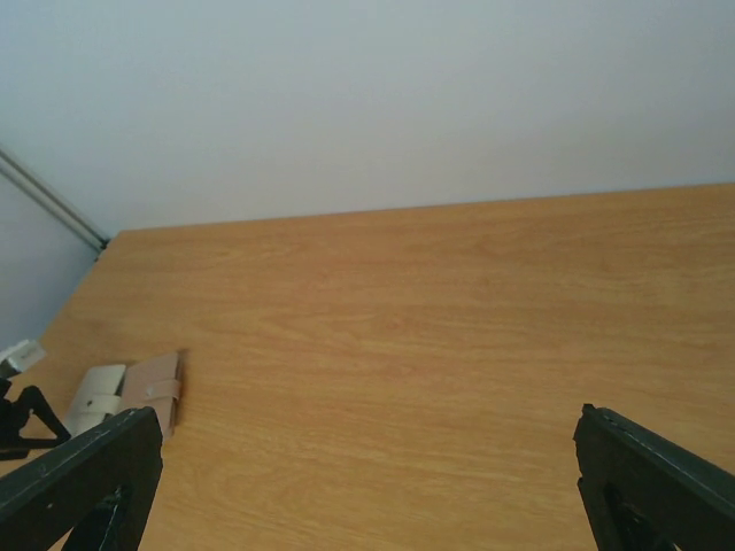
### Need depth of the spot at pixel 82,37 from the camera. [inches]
19.9 inches, roughly.

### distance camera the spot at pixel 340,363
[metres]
The spot at pixel 340,363 sits about 0.470 metres away.

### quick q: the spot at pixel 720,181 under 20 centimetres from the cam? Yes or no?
No

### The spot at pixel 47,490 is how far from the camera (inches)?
That's 2.5 inches.

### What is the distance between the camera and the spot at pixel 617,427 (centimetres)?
About 8.1 centimetres.

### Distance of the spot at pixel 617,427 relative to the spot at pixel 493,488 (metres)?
About 0.302 metres apart.

